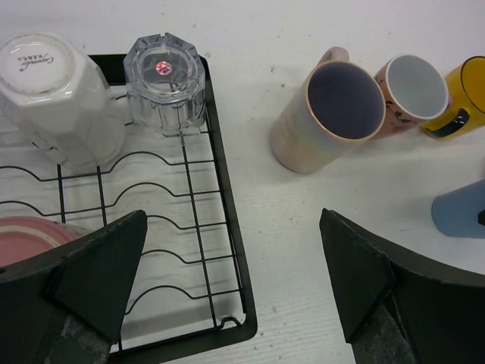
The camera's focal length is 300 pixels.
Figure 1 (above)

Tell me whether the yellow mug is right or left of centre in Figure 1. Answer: Right
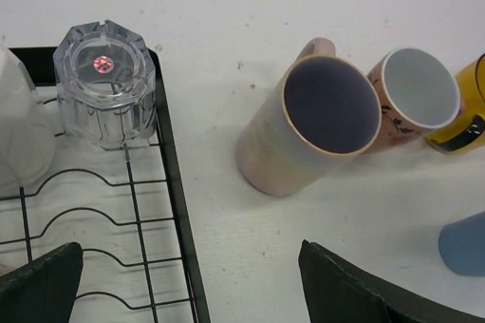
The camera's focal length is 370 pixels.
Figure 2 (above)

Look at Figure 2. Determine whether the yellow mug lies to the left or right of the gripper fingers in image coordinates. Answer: Right
